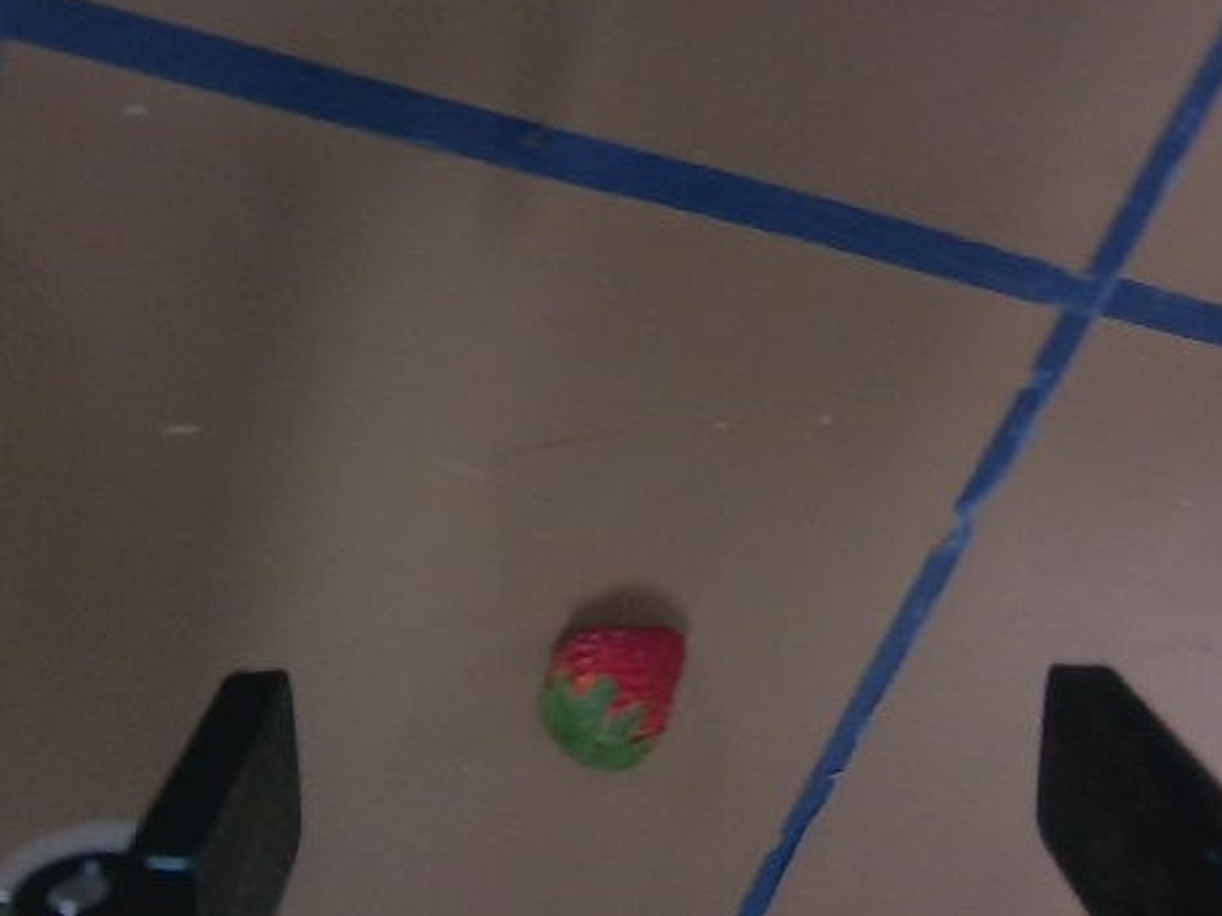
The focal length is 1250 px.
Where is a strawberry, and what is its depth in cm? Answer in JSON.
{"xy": [611, 685], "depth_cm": 30.4}
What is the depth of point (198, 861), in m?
0.108
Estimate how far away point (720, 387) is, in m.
0.277
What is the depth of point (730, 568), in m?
0.302
